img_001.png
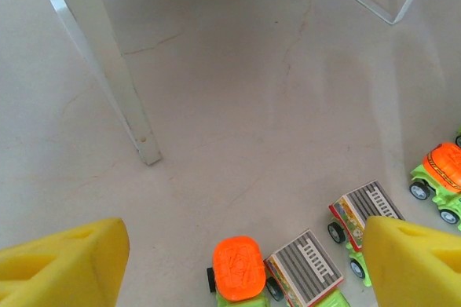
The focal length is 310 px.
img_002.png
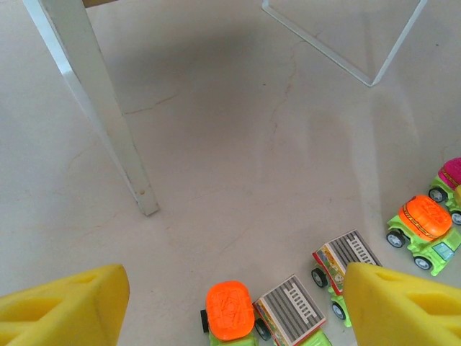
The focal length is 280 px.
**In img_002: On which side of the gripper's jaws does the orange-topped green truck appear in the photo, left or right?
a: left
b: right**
b

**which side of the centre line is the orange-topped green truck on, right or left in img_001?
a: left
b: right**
b

